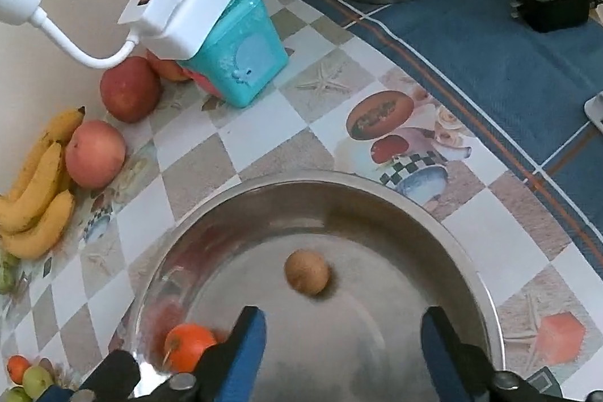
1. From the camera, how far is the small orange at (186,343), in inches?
Roughly 7.7 inches.
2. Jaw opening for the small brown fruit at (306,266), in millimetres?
28 millimetres
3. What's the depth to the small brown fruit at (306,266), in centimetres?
The camera is 20.4 centimetres from the small brown fruit at (306,266).
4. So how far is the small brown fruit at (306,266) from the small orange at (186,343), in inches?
3.6 inches or so.
